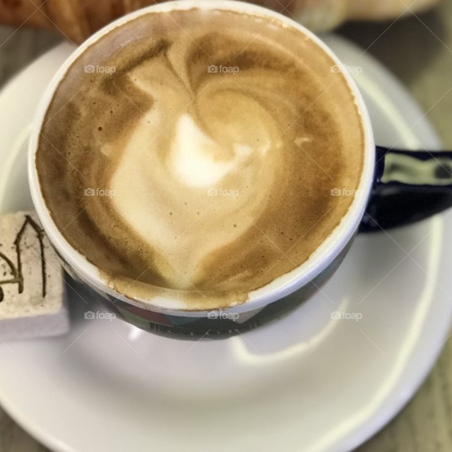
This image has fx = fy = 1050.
The true width of the cup rim at (x=259, y=293) is 83 mm.
